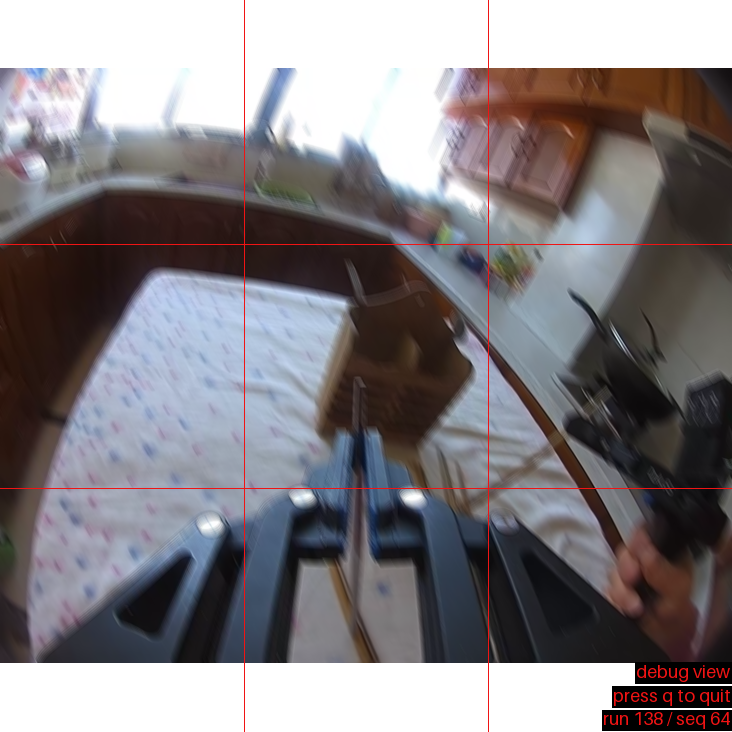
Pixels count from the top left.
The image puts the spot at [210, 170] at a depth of 126.7 cm.
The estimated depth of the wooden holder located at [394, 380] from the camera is 30.7 cm.
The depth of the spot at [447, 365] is 35.3 cm.
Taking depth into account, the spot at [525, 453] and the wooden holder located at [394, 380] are 32.7 cm apart.
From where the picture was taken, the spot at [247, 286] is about 53.8 cm away.
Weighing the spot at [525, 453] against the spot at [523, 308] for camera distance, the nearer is the spot at [525, 453].
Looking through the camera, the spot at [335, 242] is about 128.8 cm away.
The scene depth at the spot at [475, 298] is 95.2 cm.
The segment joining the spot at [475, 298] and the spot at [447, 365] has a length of 69.6 cm.
